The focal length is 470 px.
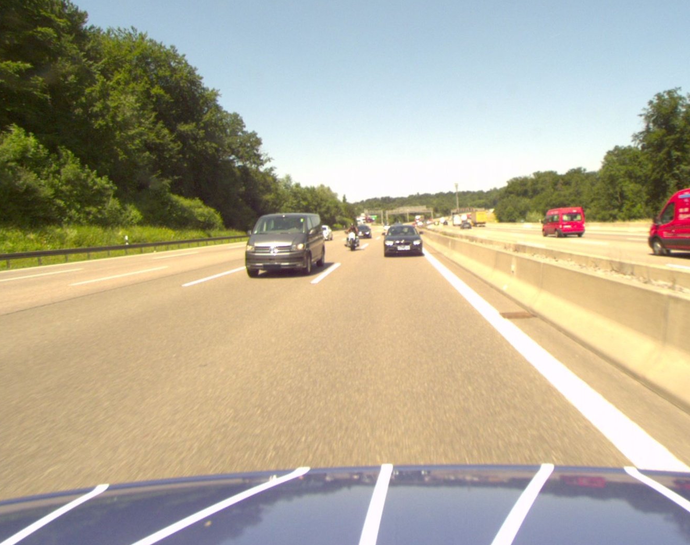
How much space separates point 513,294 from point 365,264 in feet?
32.9

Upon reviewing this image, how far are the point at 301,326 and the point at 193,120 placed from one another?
228 feet

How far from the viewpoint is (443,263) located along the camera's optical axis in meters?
17.6

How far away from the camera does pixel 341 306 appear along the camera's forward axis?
9647mm

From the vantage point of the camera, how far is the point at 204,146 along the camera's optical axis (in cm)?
6691

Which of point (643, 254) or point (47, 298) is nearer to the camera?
point (47, 298)

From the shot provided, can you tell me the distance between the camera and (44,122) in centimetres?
4208

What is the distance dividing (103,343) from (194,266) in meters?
13.9

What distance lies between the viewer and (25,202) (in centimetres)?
3263

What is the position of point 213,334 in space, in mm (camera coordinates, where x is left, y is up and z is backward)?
(1983, -932, -7730)

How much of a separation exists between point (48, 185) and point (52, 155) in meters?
3.50

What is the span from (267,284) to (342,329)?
6.39 m

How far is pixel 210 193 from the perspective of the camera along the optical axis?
2996 inches

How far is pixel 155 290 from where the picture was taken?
1347 centimetres

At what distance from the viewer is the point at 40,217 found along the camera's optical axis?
110 feet

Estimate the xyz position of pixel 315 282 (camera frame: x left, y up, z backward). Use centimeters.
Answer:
(78, -22, -1379)

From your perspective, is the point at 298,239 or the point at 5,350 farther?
the point at 298,239

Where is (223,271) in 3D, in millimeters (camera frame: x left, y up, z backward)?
(4362, 98, -18095)

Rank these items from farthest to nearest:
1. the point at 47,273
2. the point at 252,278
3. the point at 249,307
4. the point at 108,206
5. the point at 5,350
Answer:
the point at 108,206
the point at 47,273
the point at 252,278
the point at 249,307
the point at 5,350

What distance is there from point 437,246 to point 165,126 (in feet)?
170

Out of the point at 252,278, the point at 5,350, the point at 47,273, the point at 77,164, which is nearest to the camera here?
the point at 5,350

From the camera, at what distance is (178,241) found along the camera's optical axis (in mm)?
40652

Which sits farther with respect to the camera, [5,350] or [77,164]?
[77,164]
